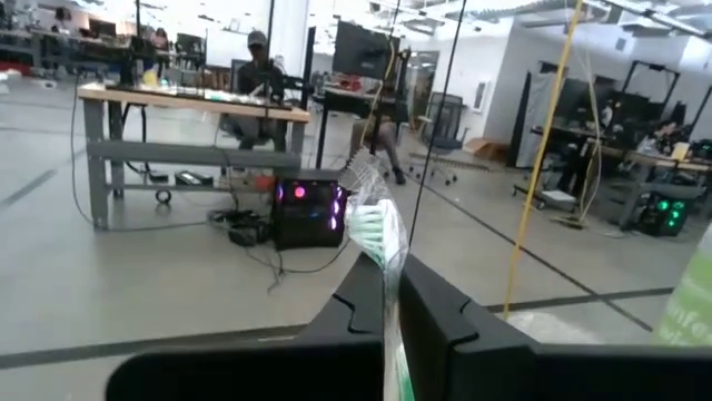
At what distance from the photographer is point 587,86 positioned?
12.557 ft

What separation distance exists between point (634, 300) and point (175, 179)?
10.601ft

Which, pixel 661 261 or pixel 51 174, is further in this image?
pixel 661 261

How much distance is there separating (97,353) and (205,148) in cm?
120.1

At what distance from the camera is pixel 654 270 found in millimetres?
2972

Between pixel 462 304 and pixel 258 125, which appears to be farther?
pixel 258 125

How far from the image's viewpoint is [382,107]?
2965 mm

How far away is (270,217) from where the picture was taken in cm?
235.5

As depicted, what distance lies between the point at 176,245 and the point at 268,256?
21.48 inches

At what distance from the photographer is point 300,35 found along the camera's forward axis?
3.550 meters

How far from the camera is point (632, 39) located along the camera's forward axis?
469.3 centimetres

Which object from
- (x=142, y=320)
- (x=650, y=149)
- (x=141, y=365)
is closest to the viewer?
(x=141, y=365)

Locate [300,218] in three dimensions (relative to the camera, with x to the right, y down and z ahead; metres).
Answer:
(-0.368, 0.094, 2.300)

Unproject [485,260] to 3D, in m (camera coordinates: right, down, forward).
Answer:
(0.929, 0.411, 2.638)

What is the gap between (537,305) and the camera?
2164 mm

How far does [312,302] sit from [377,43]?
6.397 ft

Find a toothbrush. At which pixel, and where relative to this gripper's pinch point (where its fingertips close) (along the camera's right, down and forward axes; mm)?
(375, 233), offset (-6, -11, -11)

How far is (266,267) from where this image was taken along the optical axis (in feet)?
6.779
